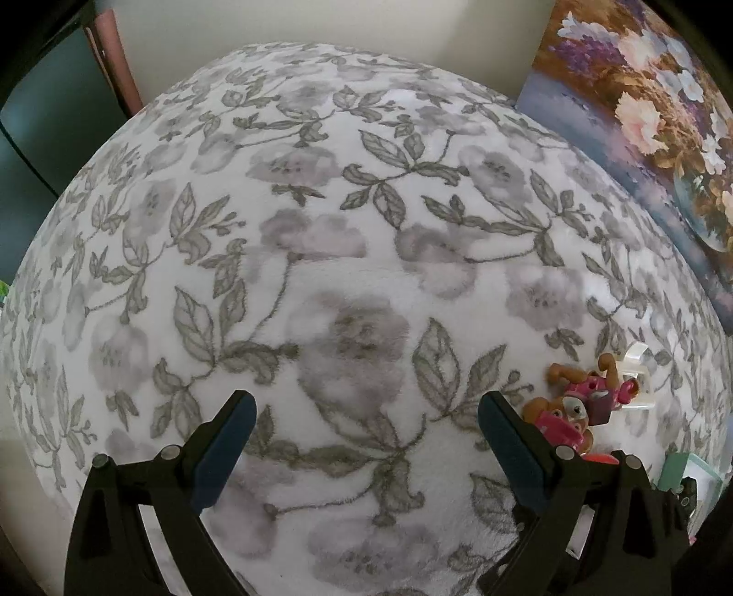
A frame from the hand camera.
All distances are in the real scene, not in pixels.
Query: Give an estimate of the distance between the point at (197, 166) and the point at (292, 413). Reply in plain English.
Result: I'd say 220 millimetres.
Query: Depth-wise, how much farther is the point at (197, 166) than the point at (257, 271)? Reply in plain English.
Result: About 32 millimetres further away.
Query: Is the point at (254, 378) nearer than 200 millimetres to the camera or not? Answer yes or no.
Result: Yes.
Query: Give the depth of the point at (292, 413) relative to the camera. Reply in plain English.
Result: 137 millimetres.
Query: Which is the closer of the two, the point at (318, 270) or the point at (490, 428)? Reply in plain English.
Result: The point at (490, 428).
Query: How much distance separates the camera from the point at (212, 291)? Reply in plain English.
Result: It's 155 millimetres away.
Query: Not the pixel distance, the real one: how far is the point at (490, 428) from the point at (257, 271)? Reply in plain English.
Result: The distance is about 148 millimetres.
